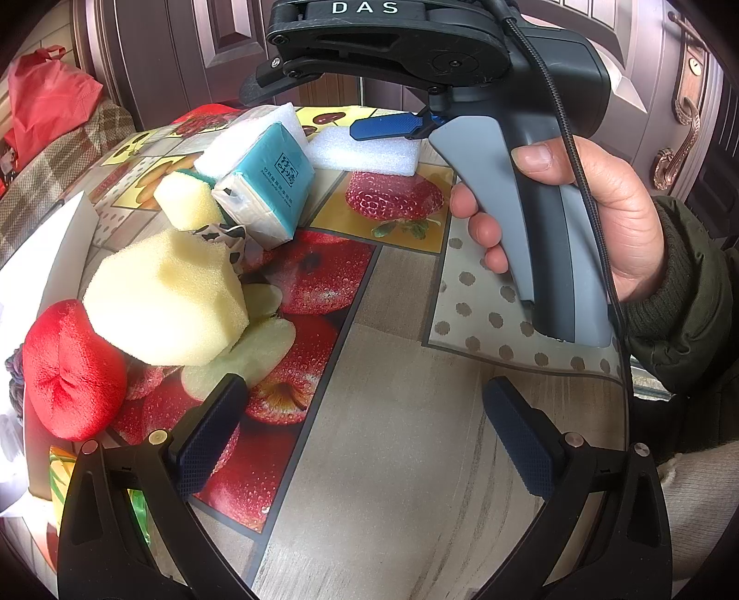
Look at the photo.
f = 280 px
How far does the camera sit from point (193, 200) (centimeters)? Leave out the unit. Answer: 14.0
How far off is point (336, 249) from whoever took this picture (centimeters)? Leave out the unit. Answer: 16.0
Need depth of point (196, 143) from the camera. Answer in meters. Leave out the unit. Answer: 0.276
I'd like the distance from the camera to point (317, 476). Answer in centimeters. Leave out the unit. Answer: 9.3
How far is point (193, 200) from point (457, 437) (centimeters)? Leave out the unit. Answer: 18.6
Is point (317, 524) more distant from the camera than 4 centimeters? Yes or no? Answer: Yes.
